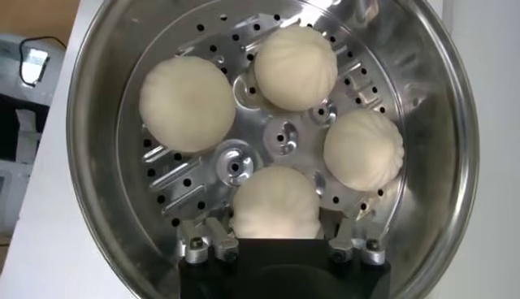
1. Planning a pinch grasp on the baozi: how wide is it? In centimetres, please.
7.0cm
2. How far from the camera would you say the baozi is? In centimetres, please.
18.7cm
